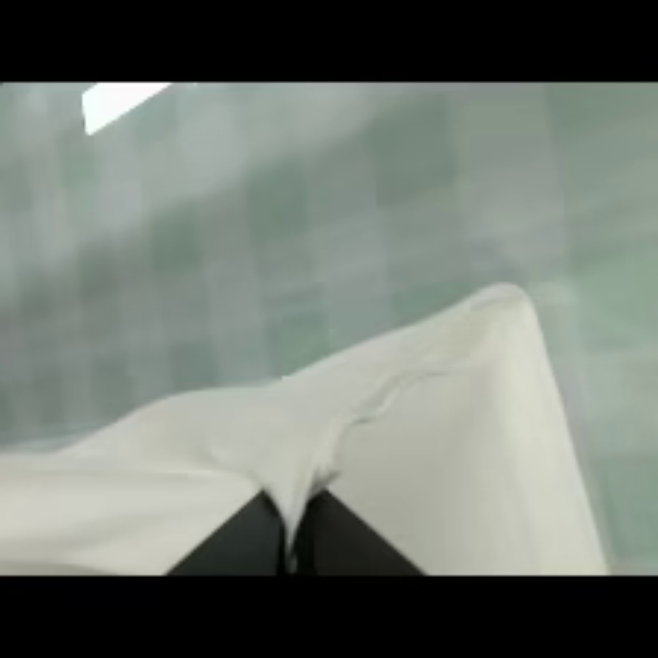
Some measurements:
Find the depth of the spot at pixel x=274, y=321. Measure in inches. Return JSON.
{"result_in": 13.7}
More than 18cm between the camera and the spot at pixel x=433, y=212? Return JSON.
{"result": true}
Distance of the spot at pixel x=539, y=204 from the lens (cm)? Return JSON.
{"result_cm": 25.7}
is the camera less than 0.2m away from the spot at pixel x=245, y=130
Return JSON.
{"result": false}
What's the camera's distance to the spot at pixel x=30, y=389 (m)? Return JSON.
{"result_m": 0.503}
